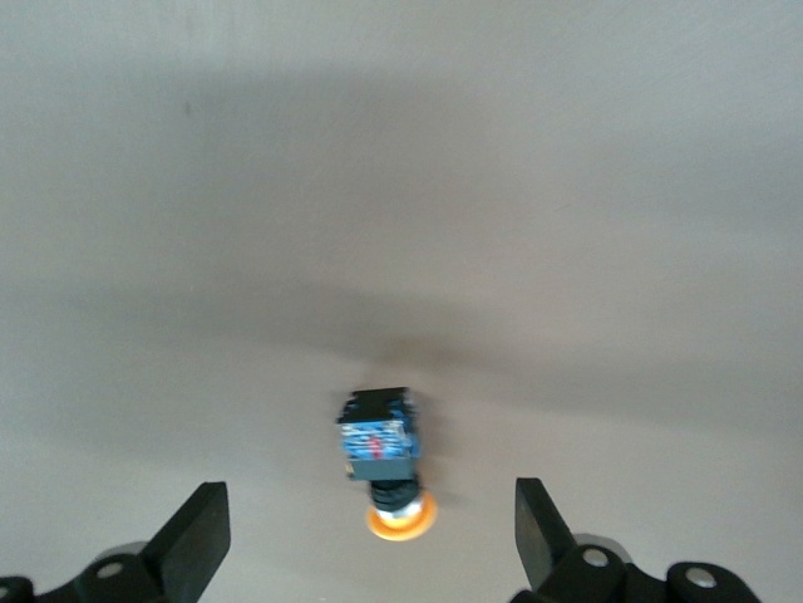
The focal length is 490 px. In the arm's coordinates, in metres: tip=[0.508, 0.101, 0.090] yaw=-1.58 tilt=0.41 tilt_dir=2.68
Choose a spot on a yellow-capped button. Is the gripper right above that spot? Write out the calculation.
Yellow-capped button: pixel (383, 459)
Spot straight below the gripper: (419, 347)
Error right in the picture ≈ -0.014 m
Error up in the picture ≈ -0.050 m
Picture right, in the arm's axes = (cos(yaw), sin(yaw)) = (cos(-1.58), sin(-1.58)) = (-0.009, -1.000)
Picture up, in the arm's axes = (-sin(yaw), cos(yaw)) = (1.000, -0.009)
Move = error right · picture right + error up · picture up = -0.014 · (-0.009, -1.000) + (-0.050) · (1.000, -0.009) = (-0.050, 0.014) m
New position = tip + move = (0.508, 0.101) + (-0.050, 0.014) = (0.458, 0.115) m
Distance to move = √((-0.050)² + 0.014²) = 0.052 m
Lined up (within 0.02 m)? 0.052 ≥ 0.02, so no
